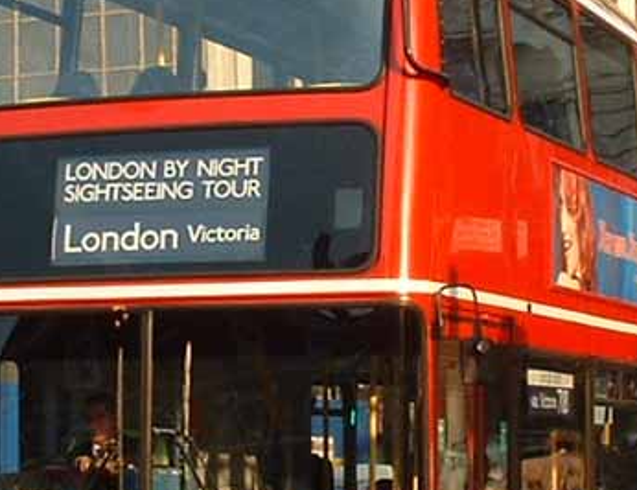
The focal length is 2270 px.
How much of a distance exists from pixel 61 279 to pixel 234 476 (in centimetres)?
130

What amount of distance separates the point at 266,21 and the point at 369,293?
1.50 m

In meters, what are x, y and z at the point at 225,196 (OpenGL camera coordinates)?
(-0.43, 0.23, -10.62)

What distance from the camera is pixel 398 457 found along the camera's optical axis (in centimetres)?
1024

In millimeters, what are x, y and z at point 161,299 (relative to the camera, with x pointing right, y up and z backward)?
(-731, -253, -10583)

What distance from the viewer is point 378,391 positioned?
10238 mm

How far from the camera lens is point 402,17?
10.7m

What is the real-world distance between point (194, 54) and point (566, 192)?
269 cm

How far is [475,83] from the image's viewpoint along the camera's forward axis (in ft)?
37.5

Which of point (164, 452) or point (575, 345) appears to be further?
point (575, 345)

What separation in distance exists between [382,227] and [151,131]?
1269 millimetres

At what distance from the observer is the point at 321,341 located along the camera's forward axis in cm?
1031

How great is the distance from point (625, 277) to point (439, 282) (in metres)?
3.56

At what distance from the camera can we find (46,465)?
10.7 meters

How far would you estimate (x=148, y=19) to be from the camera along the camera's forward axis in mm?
11206

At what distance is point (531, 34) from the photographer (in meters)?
12.5

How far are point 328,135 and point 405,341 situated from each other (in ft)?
3.42

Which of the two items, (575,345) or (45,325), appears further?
(575,345)

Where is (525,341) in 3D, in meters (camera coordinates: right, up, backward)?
(1.09, -0.51, -11.87)

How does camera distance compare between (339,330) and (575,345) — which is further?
(575,345)

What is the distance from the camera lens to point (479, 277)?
36.6 feet
